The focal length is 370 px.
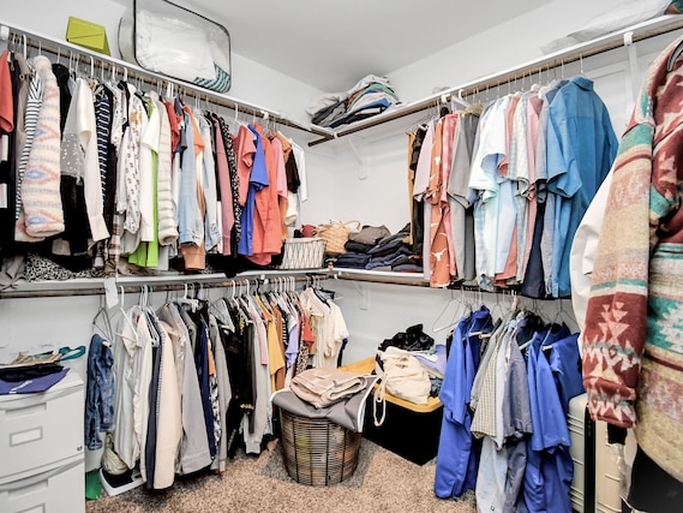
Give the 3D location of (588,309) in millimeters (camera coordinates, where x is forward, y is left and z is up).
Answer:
(698, -471, -100)

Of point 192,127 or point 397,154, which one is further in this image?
point 397,154

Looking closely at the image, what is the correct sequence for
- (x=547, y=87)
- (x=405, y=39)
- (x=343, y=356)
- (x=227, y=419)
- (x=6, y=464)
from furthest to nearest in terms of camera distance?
(x=343, y=356) > (x=405, y=39) > (x=227, y=419) > (x=547, y=87) > (x=6, y=464)

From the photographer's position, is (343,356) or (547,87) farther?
(343,356)

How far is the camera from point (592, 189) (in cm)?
146

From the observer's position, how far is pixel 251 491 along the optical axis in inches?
68.6

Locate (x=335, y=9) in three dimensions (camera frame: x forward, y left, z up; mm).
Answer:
(2031, 33, 1363)

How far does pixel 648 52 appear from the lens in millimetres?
1658

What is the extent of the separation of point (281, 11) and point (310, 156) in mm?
1090

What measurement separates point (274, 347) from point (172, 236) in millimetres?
853

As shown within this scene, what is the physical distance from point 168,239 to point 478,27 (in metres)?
2.13

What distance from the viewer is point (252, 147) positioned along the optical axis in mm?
2035

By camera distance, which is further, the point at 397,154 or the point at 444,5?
the point at 397,154

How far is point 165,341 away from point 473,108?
1.89 metres

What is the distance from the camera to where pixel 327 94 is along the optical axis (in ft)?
9.53

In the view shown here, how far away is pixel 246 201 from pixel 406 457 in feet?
5.43

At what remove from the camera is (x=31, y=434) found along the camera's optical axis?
53.0 inches

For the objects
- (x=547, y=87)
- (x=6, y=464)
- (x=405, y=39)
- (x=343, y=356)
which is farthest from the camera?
(x=343, y=356)

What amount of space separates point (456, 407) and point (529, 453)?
327mm

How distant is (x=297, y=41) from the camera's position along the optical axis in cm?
235

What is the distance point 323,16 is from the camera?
210 cm

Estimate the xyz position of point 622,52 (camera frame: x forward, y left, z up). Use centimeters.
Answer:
(169, -130, 94)

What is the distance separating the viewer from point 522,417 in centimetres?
148
